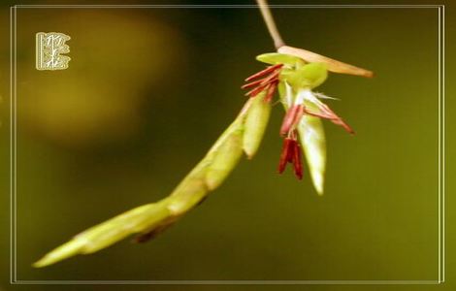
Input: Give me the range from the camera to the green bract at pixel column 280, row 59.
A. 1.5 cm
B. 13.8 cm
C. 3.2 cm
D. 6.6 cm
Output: B. 13.8 cm
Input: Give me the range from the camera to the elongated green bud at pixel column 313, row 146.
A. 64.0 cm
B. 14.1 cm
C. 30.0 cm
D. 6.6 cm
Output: B. 14.1 cm
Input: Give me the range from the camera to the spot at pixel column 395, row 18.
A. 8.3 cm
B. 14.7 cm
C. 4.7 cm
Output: B. 14.7 cm
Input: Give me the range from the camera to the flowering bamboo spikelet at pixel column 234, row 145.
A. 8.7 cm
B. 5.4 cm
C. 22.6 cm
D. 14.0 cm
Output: D. 14.0 cm
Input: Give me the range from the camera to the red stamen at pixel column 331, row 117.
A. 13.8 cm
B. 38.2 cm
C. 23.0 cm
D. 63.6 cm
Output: A. 13.8 cm
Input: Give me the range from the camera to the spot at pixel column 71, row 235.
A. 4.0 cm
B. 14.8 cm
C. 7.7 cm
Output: B. 14.8 cm
